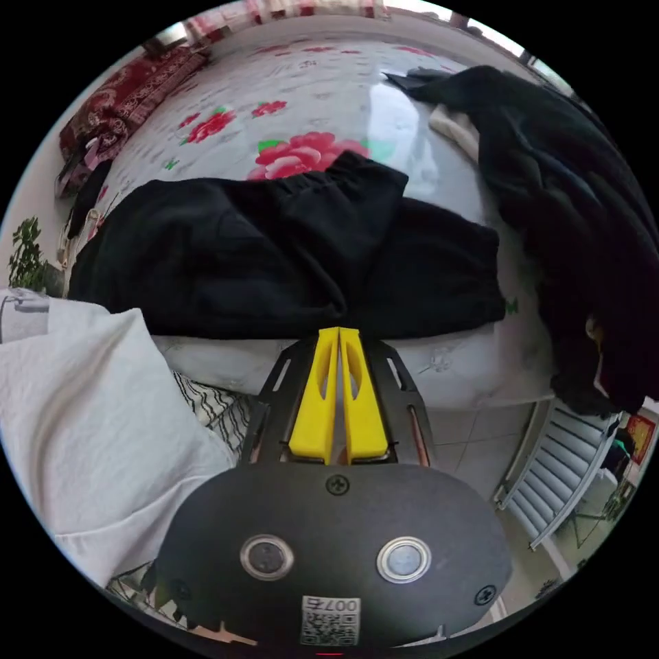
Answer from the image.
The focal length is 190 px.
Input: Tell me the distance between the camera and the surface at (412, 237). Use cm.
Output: 18.5 cm
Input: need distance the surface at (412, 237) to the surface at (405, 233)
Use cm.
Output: 0.9 cm
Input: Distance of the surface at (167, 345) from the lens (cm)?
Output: 21.7 cm
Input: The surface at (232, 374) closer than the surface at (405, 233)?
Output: nope
